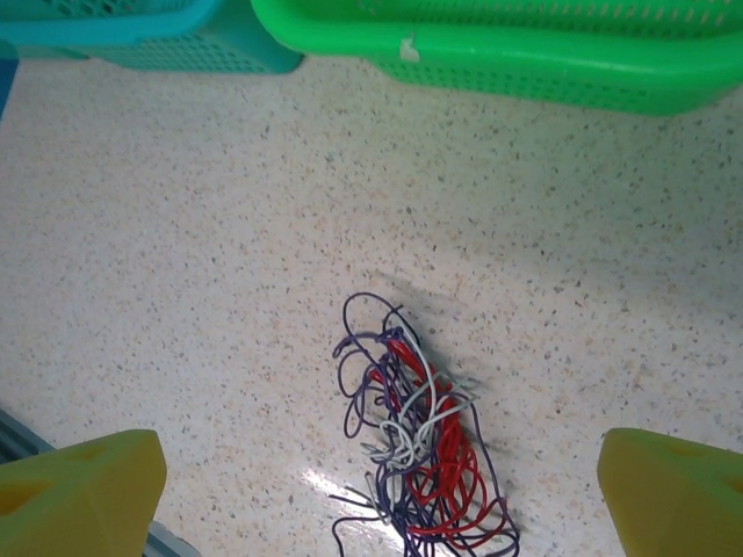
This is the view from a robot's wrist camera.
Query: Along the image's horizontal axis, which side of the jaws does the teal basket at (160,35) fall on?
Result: left
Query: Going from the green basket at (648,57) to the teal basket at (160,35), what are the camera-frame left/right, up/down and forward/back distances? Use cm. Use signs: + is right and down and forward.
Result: [-20.1, -6.1, 9.8]
